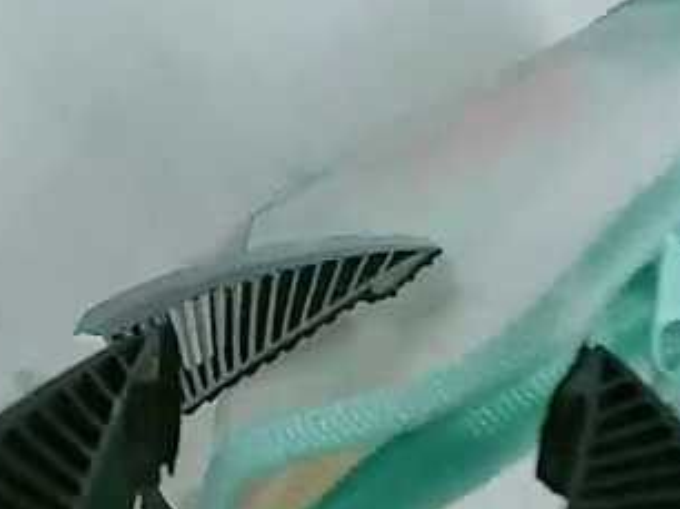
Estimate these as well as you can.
### Next, the distance between the surface at (487, 63) and the surface at (205, 116). Answer in m. Tell me briefly.
The distance from the surface at (487, 63) to the surface at (205, 116) is 0.106 m.

### How far does the camera sit from the surface at (394, 34)? Answer in m. Tell me briefly.
The surface at (394, 34) lies at roughly 0.374 m from the camera.

### So how far away from us is the surface at (205, 116) in this picture? Answer in m. Tell me briefly.
The estimated depth of the surface at (205, 116) from the camera is 0.375 m.

### What's the depth of the surface at (487, 63) in this frame? Answer in m. Tell me briefly.
The range from the camera to the surface at (487, 63) is 0.365 m.

